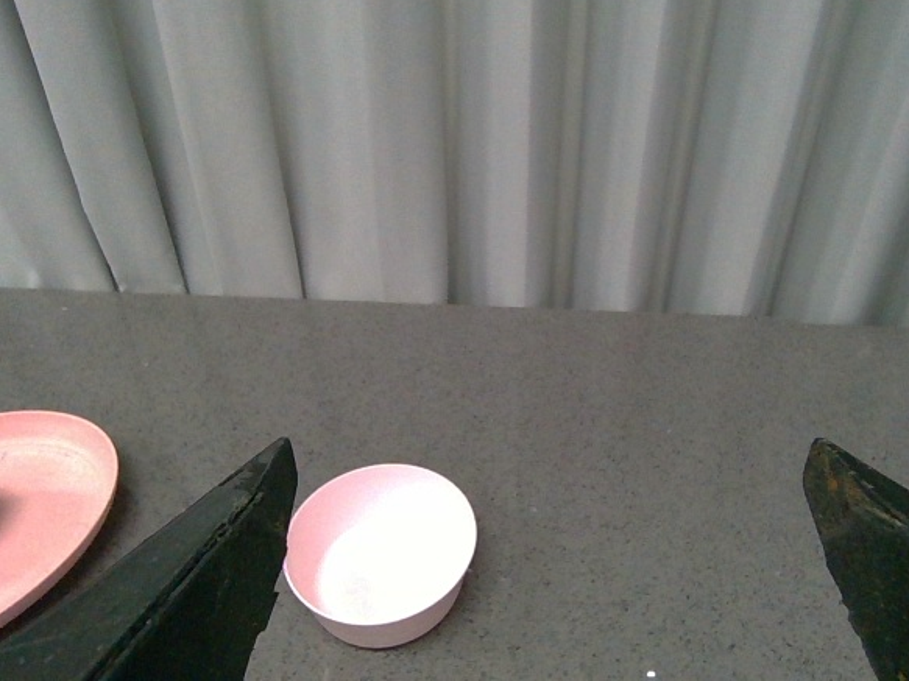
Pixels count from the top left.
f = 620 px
Query: Would you say the bowl at x=384, y=536 is left or right of the gripper?
Result: left
Query: Along the approach axis only, how far from the fingertips to the bowl at x=384, y=536? Answer in millimetres. A rough figure will do. Leave out the unit.
Result: 231
